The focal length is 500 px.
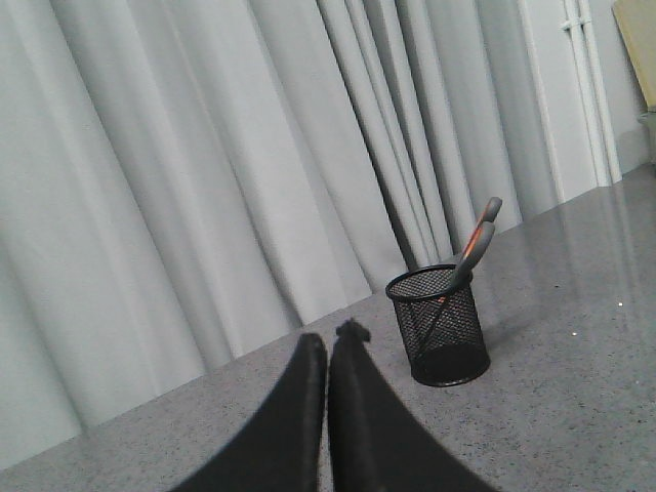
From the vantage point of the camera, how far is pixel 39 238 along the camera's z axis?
59.9 centimetres

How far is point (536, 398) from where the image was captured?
43.7cm

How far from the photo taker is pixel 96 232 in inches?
23.46

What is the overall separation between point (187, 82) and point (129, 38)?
0.084 m

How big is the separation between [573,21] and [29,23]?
0.943 m

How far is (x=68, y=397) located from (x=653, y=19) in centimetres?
123.3

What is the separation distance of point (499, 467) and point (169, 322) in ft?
1.393

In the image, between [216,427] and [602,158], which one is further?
[602,158]

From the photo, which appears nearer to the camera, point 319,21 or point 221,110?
point 221,110

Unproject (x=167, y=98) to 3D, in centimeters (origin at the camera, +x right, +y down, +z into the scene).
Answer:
(-19.9, -15.7, 62.8)

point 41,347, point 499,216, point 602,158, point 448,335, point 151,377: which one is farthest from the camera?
point 602,158

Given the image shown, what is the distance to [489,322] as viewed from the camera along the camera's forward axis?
603 millimetres

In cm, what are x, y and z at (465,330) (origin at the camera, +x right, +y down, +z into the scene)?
(13.3, 10.2, 49.3)

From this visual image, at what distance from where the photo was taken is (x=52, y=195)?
23.42 inches

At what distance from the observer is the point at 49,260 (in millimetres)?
603

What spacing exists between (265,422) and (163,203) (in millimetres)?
624

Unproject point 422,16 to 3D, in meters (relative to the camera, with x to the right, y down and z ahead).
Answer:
(0.157, -0.349, 0.850)

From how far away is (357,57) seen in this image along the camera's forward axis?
0.796m

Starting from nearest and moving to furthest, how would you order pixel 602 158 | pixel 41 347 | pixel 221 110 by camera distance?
pixel 41 347 → pixel 221 110 → pixel 602 158

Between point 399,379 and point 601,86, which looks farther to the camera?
point 601,86

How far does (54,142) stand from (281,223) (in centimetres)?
29.9

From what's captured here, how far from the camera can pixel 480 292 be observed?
69.7cm

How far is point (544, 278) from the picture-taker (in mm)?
688
